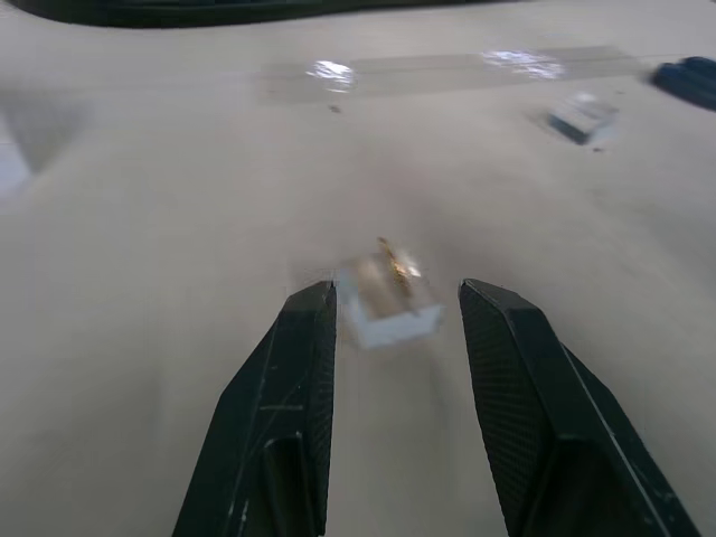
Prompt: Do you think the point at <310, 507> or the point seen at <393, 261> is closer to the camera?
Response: The point at <310, 507>.

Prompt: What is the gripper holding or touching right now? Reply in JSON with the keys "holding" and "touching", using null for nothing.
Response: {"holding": null, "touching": null}

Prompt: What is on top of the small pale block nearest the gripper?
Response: A small, thin gold-coloured piece is on top of the pale block.

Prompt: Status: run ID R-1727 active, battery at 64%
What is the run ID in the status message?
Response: R-1727

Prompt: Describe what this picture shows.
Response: Two dark gripper jaws are open over a pale surface with a small light-coloured block ahead of them, and clear tape, another small block and some dark objects farther back.

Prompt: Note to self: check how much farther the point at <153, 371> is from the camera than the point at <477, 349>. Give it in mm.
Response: 47 mm.

